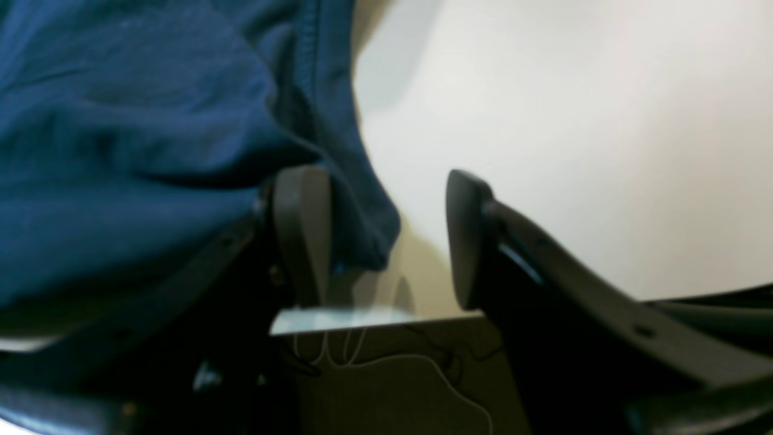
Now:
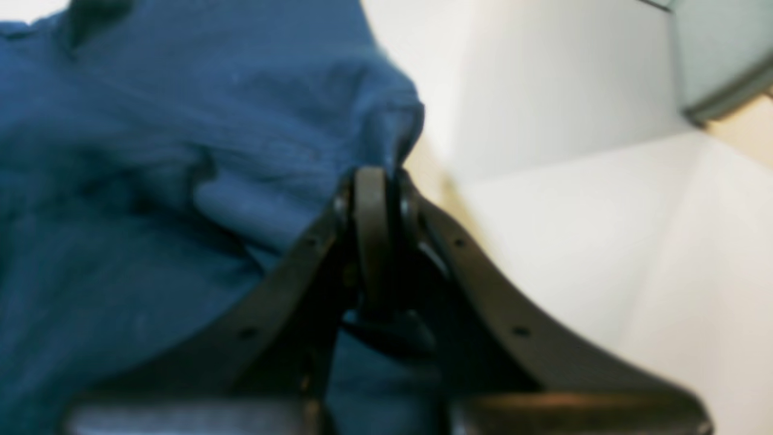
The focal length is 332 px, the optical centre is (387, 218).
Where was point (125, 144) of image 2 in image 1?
out of view
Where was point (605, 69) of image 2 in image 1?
out of view
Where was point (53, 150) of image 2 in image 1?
out of view
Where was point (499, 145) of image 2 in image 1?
out of view
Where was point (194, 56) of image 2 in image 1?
out of view
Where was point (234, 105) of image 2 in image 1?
out of view
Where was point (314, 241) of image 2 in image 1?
on the gripper
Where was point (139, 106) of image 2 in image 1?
out of view
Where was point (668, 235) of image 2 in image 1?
out of view
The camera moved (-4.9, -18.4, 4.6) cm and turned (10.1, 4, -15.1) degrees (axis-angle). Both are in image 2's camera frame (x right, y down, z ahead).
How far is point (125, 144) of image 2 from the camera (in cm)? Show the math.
In image 1: out of view, so can't triangulate
Depth by eye ≈ 14.2 cm
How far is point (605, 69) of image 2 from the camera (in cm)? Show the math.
In image 1: out of view, so can't triangulate
Depth by eye ≈ 23.3 cm
